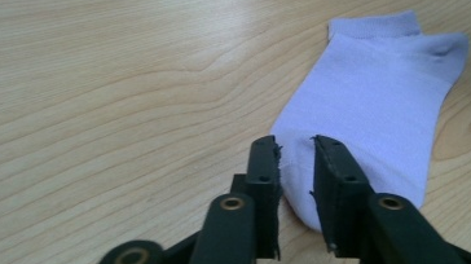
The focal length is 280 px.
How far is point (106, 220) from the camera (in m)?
0.114
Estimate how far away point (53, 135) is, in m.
0.130
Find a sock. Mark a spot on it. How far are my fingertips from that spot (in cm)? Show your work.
Where the fingertips would meet: pixel (290, 162), depth ≈ 11.4 cm
Sock: pixel (368, 97), depth ≈ 16.9 cm
Ahead = object depth − fingertip depth = 16.9 − 11.4 = 5.5 cm
Right of the fingertips ≈ 5.1 cm
Down from the fingertips ≈ -3.5 cm
Straight-line distance = √(ahead² + right² + down²) = √(5.5² + 5.1² + (-3.5)²) = 8.3 cm
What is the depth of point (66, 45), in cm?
16.1
